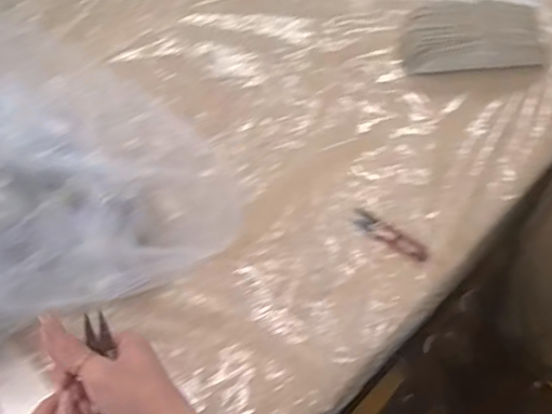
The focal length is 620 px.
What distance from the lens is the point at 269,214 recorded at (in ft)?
2.432

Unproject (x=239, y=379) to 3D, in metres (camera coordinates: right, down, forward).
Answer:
(-0.036, 0.180, 0.670)

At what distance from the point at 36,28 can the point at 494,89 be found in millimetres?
536

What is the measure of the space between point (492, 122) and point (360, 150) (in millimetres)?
174

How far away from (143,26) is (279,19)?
18.4 centimetres

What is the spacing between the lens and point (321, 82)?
812 mm

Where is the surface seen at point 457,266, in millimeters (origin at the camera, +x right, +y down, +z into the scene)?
(209, 69, 701)

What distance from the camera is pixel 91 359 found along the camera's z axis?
17.48 inches

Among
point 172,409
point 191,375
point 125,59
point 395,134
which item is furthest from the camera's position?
point 125,59

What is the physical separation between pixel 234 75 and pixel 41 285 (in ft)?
1.176

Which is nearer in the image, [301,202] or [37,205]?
[37,205]

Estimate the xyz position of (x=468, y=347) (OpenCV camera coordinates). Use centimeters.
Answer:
(27.6, 20.2, 87.8)

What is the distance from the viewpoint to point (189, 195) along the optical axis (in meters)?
0.745

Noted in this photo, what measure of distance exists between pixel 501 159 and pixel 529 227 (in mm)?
93

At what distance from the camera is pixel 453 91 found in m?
0.789

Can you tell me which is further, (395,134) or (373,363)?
(395,134)

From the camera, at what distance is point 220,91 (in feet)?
2.692

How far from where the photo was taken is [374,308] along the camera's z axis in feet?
2.259

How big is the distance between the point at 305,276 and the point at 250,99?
0.245 meters

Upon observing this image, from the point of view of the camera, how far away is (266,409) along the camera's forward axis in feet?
2.164

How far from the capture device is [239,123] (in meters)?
0.794

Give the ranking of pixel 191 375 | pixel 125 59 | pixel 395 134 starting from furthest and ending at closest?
pixel 125 59 > pixel 395 134 > pixel 191 375
